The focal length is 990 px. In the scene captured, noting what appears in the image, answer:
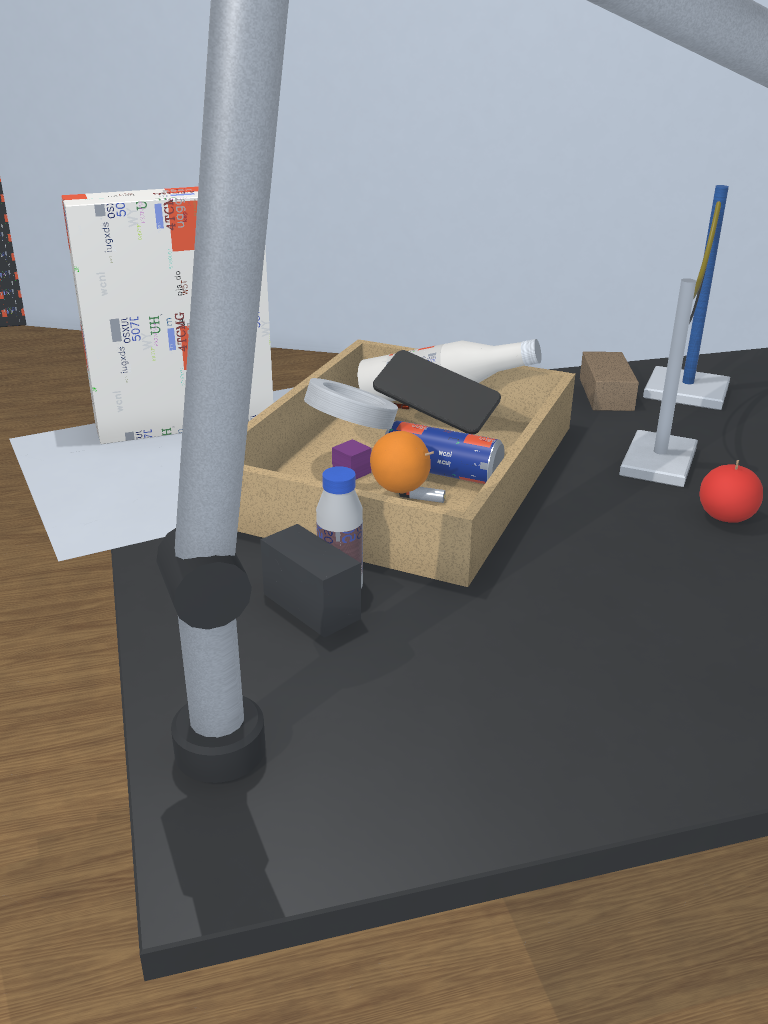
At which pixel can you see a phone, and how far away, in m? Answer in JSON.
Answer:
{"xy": [437, 392], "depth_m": 1.165}

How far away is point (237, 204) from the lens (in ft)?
1.794

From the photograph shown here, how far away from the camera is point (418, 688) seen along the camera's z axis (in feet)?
2.706

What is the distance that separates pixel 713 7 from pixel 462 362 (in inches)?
24.83

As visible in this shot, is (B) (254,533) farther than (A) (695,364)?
No

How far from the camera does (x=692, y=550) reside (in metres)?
1.018

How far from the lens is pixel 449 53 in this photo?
3119mm

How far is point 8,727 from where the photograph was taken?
6.300ft

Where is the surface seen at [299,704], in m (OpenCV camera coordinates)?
(-0.069, 0.157, 0.806)

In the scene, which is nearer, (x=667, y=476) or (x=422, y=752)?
(x=422, y=752)

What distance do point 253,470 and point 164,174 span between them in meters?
2.842

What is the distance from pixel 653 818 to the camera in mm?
704

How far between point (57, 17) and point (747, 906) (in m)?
3.346

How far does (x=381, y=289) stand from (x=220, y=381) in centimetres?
304.1

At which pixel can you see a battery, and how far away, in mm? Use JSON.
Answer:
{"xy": [426, 494], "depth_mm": 1090}

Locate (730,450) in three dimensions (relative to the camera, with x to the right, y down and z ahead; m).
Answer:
(0.430, -0.076, 1.223)

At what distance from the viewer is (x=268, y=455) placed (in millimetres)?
1140

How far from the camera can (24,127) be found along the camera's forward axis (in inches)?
139.46

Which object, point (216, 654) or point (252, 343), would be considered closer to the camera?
point (252, 343)
